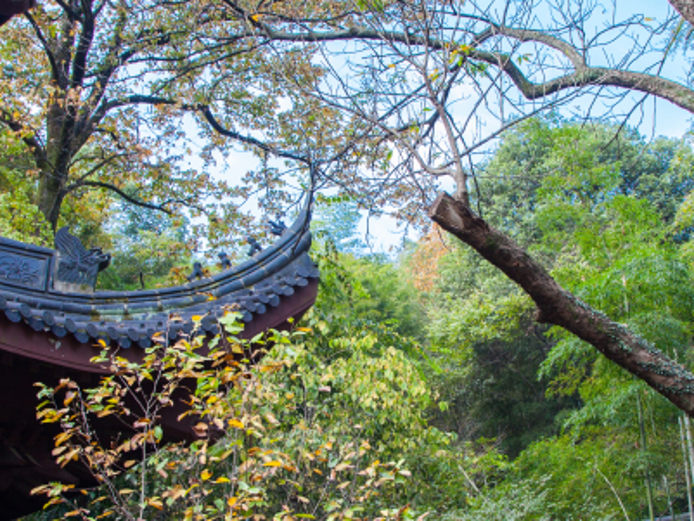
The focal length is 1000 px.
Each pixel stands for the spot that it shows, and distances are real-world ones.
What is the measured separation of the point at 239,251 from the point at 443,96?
590cm

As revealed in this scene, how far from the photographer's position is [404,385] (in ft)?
25.9

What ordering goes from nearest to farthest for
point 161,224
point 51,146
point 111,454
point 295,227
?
point 111,454 < point 295,227 < point 51,146 < point 161,224

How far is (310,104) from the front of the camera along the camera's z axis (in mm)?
9959

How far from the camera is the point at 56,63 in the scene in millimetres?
11041

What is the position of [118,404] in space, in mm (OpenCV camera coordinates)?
(-1066, 674, 4743)

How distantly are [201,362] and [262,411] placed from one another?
0.78m

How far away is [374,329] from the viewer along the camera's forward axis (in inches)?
418

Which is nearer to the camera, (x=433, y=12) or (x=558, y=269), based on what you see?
(x=433, y=12)

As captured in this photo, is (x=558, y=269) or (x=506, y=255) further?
(x=558, y=269)

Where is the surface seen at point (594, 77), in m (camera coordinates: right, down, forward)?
(1.82, -1.35, 7.28)

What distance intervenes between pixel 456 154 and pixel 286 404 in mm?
1980

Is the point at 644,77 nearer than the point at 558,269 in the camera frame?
Yes

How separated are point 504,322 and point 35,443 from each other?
9585 millimetres

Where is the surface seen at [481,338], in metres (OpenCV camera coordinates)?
(2.13, 1.22, 15.63)

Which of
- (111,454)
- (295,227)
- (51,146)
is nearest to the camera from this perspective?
(111,454)

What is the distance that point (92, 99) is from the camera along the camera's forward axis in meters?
11.2

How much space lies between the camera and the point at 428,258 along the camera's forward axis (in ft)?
70.0

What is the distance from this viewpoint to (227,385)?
5499 millimetres

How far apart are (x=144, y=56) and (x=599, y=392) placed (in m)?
6.12

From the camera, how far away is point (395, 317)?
1562 centimetres

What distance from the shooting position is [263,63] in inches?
421

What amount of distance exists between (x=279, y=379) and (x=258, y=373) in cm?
117
